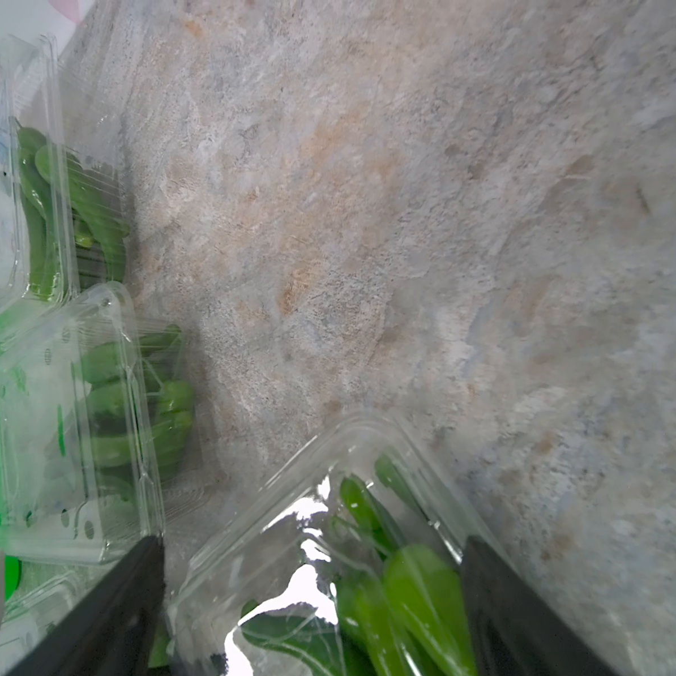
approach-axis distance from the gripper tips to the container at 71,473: 7.3 cm.
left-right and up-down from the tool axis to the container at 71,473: Left 11.9 cm, then down 4.7 cm.
